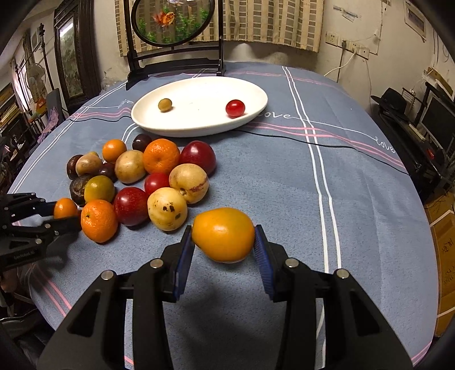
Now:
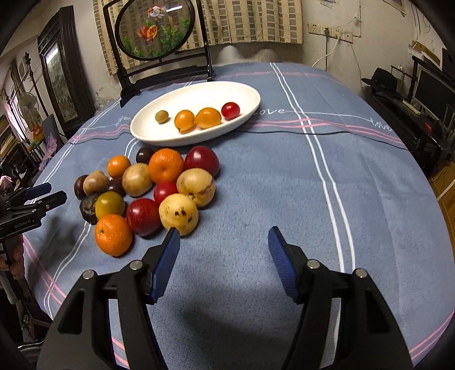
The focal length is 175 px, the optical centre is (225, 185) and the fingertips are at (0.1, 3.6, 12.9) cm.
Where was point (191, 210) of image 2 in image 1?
[180, 207]
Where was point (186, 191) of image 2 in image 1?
[178, 186]
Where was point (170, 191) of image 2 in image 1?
[161, 184]
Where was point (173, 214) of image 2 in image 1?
[161, 208]
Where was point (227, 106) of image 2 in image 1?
[232, 103]
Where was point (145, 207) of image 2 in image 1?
[134, 196]
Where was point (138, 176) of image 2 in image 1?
[131, 163]
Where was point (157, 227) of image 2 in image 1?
[144, 219]
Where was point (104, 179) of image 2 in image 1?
[97, 162]
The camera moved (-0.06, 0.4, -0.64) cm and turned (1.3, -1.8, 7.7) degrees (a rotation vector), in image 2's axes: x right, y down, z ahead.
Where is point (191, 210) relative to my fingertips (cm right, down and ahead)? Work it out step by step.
Match in image 1: (180, 207)
Lens distortion: small
Without the rotation = (180, 207) rotated by (-1.3, 1.8, -7.7) degrees = (189, 216)
Shift in y = 216 − 210 = 6 px, too small to triangulate
Estimated depth ≈ 15.1 cm
Right of the camera = (x − centre x) × depth ÷ focal length = (191 − 225) × 15.1 ÷ 175 = -2.9 cm
Down from the camera = (y − centre y) × depth ÷ focal length = (210 − 185) × 15.1 ÷ 175 = 2.2 cm
Offset = (right, down, depth) − fingertips = (-2.9, 2.2, 15.1) − (0.1, 3.6, 12.9) = (-3.0, -1.4, 2.2) cm
Would the fingertips close on that exact spot? no
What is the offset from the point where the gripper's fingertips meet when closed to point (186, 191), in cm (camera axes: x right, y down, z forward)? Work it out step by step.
Match in image 1: (178, 186)
Lens distortion: small
Without the rotation = (178, 186) rotated by (-1.3, 1.8, -7.7) degrees = (185, 196)
Shift in y = 196 − 191 = 5 px, too small to triangulate
Estimated depth ≈ 16.7 cm
Right of the camera = (x − centre x) × depth ÷ focal length = (186 − 225) × 16.7 ÷ 175 = -3.7 cm
Down from the camera = (y − centre y) × depth ÷ focal length = (191 − 185) × 16.7 ÷ 175 = 0.6 cm
Offset = (right, down, depth) − fingertips = (-3.7, 0.6, 16.7) − (0.1, 3.6, 12.9) = (-3.8, -3.0, 3.8) cm
Would the fingertips close on that exact spot? no
